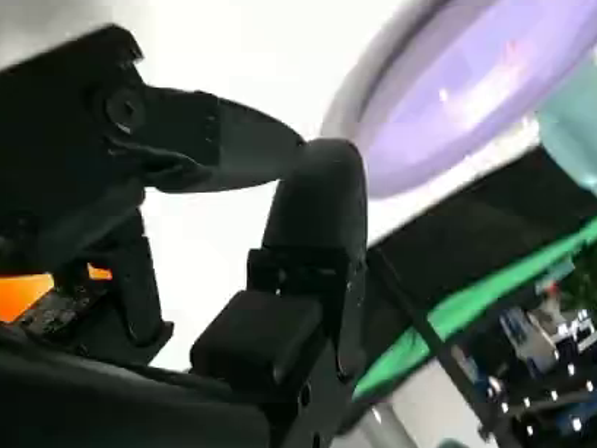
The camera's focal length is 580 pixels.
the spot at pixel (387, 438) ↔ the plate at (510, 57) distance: 1660 millimeters
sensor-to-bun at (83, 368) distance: not found
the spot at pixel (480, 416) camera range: 838 millimeters
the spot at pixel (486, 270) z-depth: 937 millimeters
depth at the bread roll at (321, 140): not found
